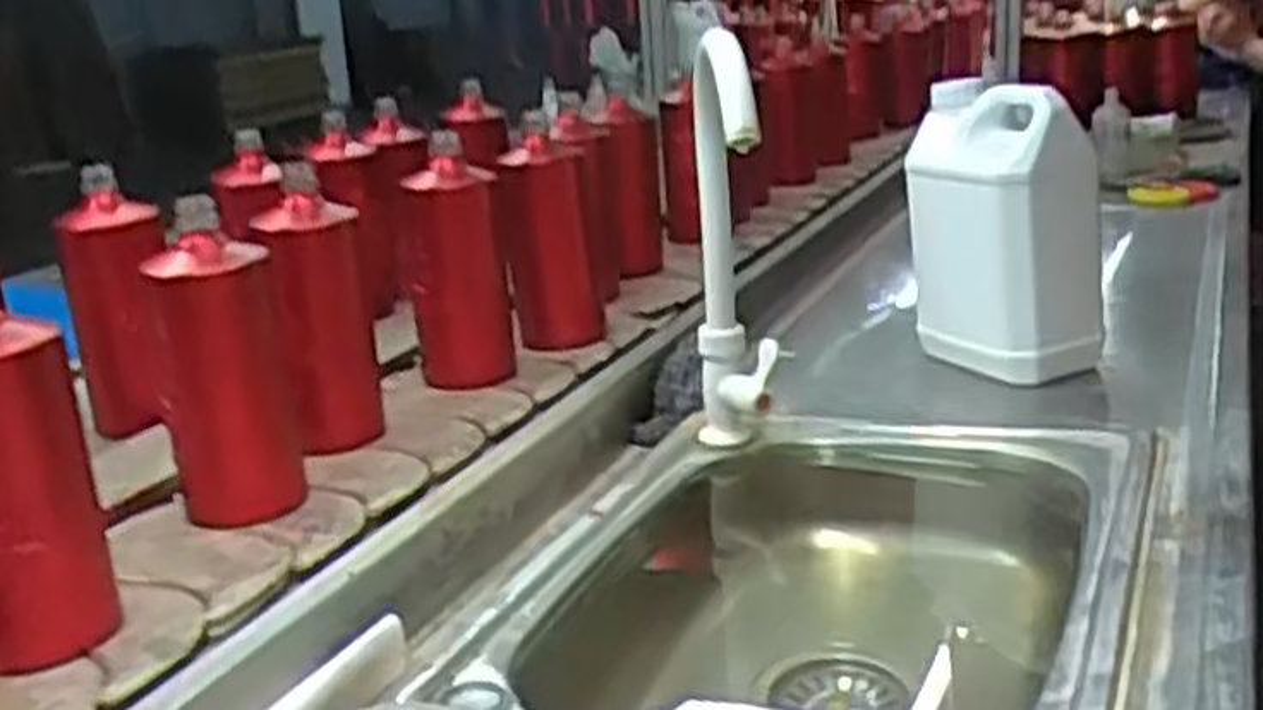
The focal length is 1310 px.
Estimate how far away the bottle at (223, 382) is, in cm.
88.2
